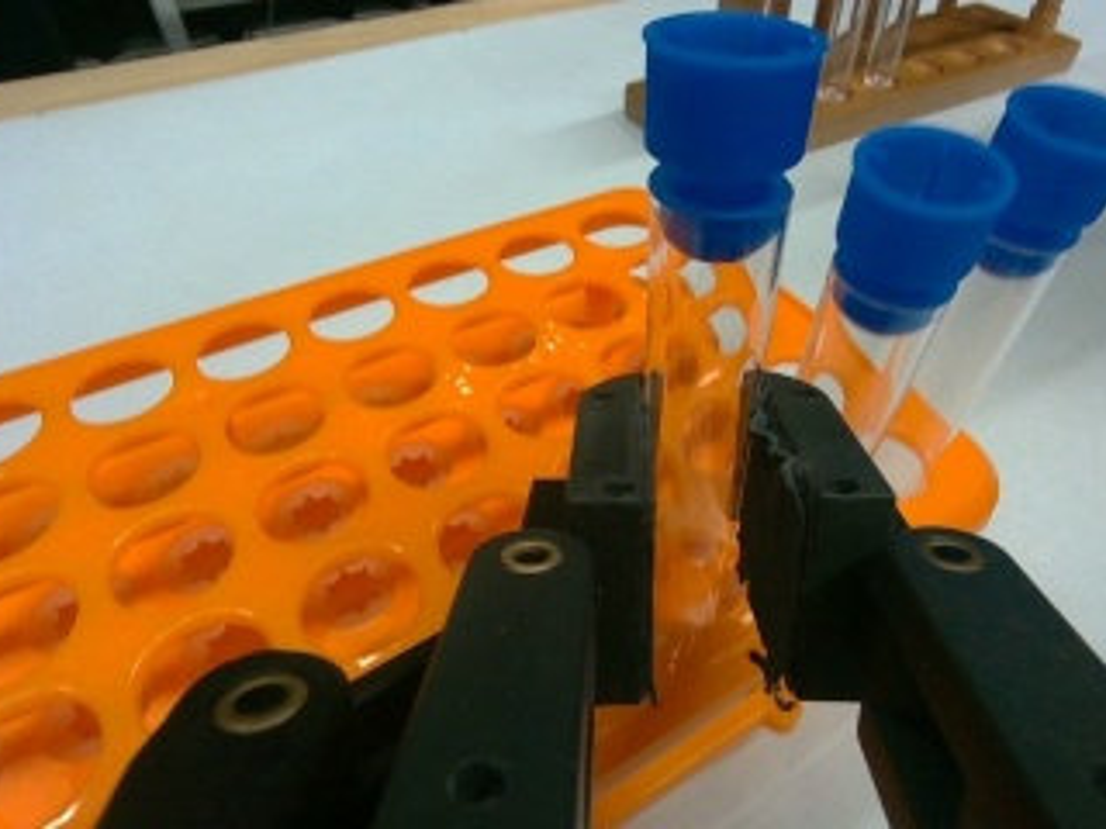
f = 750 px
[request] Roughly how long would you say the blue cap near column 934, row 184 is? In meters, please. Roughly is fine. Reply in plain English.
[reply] In real life, the blue cap near column 934, row 184 is about 0.02 m long.
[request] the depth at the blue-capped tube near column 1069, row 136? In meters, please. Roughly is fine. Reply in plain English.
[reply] The blue-capped tube near column 1069, row 136 sits 0.09 m from the camera.
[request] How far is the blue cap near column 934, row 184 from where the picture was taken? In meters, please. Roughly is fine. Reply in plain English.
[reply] The image puts the blue cap near column 934, row 184 at a depth of 0.08 m.
